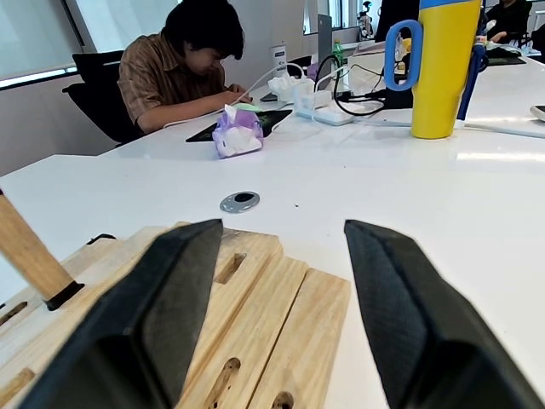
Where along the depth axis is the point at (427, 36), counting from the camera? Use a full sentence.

The distance between the lens and the point at (427, 36) is 0.388 m.

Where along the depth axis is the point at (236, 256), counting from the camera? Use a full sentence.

The distance between the lens and the point at (236, 256) is 0.240 m.

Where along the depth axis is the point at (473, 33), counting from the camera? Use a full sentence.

The distance between the lens and the point at (473, 33) is 0.370 m.

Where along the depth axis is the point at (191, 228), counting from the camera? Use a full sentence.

The distance between the lens and the point at (191, 228) is 0.083 m.

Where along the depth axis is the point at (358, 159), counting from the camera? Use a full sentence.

The distance between the lens and the point at (358, 159) is 0.436 m.

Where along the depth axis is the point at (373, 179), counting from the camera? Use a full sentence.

The distance between the lens and the point at (373, 179) is 0.370 m.

